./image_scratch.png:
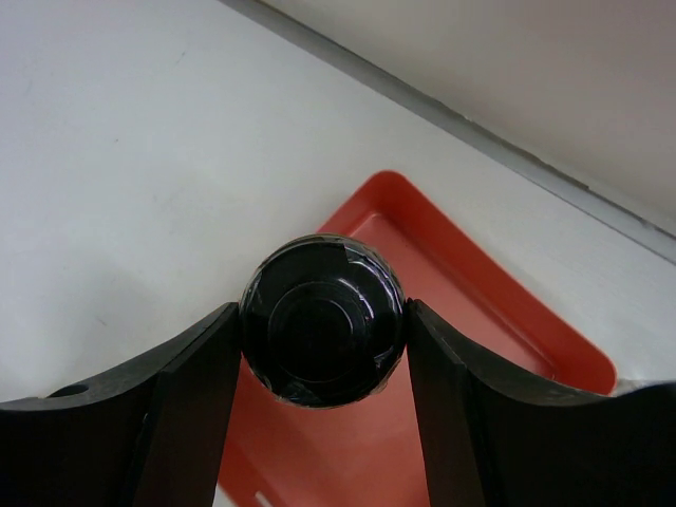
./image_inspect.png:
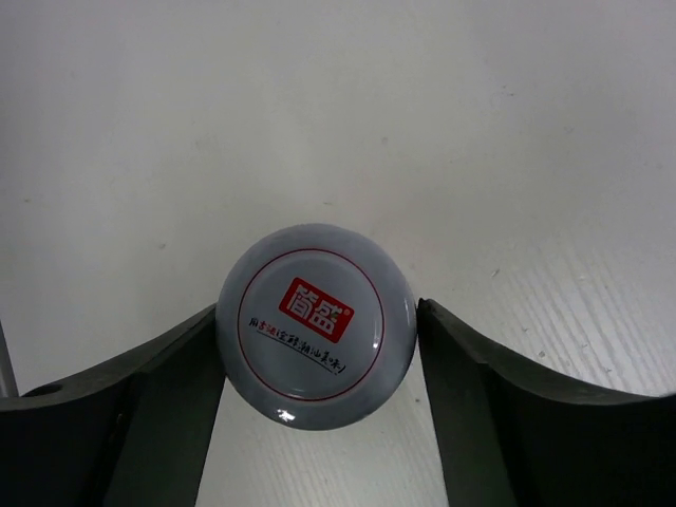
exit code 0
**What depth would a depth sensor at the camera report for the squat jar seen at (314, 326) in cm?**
11.9 cm

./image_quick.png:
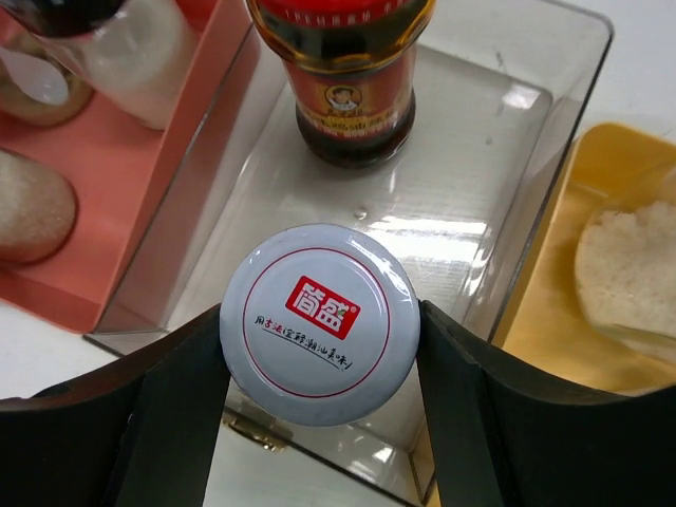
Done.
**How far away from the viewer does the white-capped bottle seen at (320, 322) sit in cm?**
12.4 cm

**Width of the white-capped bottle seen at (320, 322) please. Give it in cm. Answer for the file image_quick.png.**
6.0 cm

